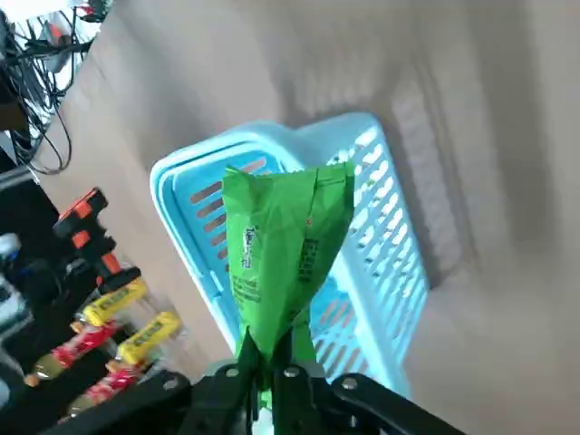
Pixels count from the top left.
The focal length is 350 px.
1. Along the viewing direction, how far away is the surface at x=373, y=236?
Maybe 32.8 cm.
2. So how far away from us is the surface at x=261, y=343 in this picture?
12.7 cm from the camera.
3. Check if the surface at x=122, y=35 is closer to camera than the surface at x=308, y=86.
No.
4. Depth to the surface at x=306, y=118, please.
That's 43.6 cm.
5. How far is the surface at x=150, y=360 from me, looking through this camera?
That's 110.5 cm.
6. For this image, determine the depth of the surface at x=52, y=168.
It's roughly 110.2 cm from the lens.
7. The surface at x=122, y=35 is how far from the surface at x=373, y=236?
53.6 cm or so.
